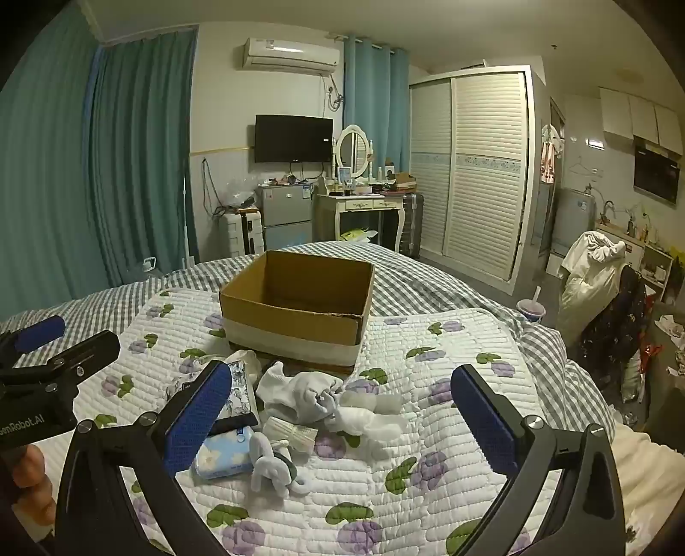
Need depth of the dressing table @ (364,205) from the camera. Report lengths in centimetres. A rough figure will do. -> approximately 218 centimetres
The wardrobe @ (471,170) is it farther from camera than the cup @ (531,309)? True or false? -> true
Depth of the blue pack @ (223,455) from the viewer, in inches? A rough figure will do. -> approximately 8 inches
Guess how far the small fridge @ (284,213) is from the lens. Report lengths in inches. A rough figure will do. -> approximately 75 inches
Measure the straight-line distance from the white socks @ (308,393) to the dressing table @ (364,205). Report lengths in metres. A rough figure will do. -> approximately 2.10 metres
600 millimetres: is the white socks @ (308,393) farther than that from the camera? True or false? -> false
